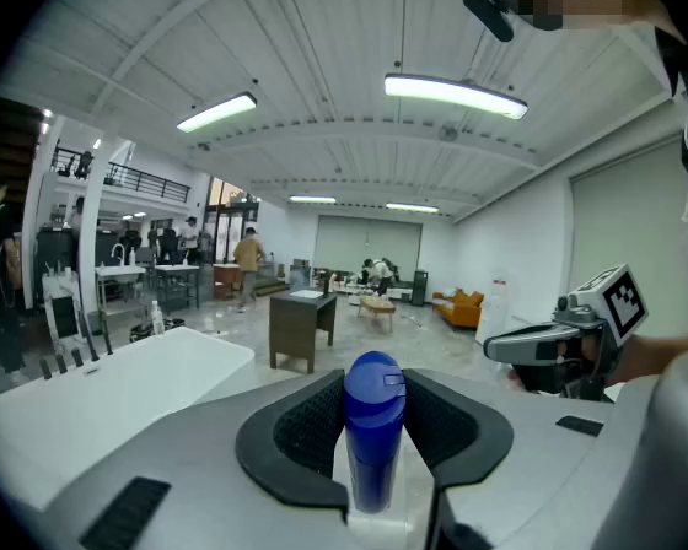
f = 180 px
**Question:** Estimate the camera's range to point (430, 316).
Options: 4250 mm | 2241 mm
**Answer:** 4250 mm

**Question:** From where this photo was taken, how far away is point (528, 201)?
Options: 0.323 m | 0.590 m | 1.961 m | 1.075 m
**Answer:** 1.961 m

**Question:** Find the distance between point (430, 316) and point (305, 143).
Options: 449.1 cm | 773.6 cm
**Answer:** 449.1 cm

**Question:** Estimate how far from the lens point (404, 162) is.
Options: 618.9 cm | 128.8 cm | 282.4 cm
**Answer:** 282.4 cm

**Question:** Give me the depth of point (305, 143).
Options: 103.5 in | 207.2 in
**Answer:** 103.5 in

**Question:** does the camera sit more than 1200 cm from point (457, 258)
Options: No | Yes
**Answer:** No

